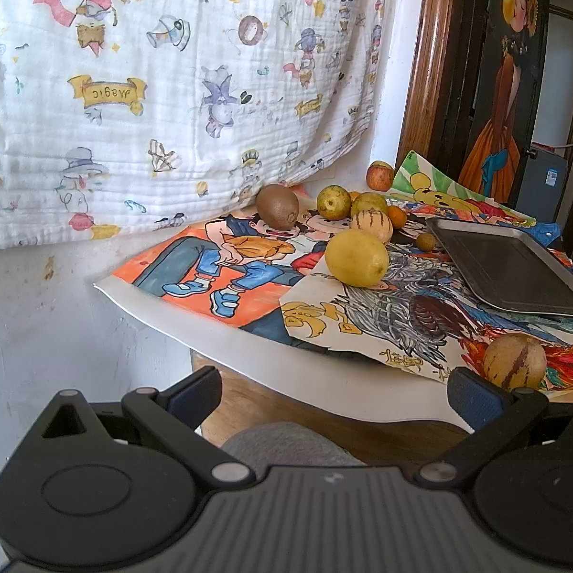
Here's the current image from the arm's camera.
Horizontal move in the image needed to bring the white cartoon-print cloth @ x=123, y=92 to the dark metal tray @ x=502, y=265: right.
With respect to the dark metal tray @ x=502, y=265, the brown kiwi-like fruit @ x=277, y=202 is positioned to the left in the frame.
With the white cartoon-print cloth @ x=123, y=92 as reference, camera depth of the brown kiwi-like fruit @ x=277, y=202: farther.
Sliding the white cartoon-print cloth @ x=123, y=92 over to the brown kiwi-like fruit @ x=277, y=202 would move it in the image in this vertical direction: down.
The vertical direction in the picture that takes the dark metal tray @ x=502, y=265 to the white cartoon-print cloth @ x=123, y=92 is up.
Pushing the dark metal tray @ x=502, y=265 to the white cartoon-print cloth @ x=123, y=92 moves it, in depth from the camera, closer
